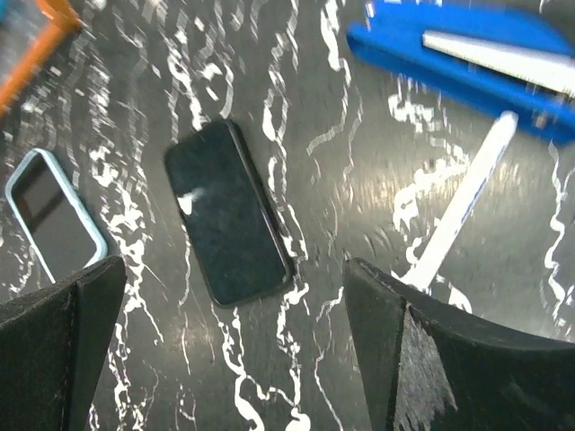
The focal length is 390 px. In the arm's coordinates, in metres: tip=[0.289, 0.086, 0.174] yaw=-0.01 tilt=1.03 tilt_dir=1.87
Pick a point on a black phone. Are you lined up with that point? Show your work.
Black phone: at (216, 183)
Where the gripper would land if lowered vertically: (335, 257)
Error right in the picture: about -0.098 m
Error up in the picture: about 0.062 m
Picture right, in the arm's axes = (cos(yaw), sin(yaw)) = (cos(-0.01), sin(-0.01)) = (1.000, -0.010)
Picture up, in the arm's axes = (-sin(yaw), cos(yaw)) = (0.010, 1.000)
Move = error right * picture right + error up * picture up = -0.098 * (1.000, -0.010) + 0.062 * (0.010, 1.000) = (-0.097, 0.063) m
New position = tip + move = (0.289, 0.086) + (-0.097, 0.063) = (0.192, 0.149) m
Length of the move = sqrt((-0.097)^2 + 0.063^2) = 0.116 m
Lined up (within 0.02 m)? 0.116 >= 0.02, so no
